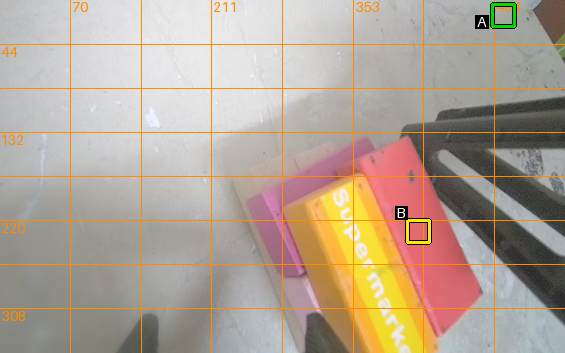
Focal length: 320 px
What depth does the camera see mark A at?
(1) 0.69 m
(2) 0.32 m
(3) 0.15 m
2
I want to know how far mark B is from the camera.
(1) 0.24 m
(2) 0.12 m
2
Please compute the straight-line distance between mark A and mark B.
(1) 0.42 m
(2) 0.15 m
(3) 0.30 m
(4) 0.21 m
3
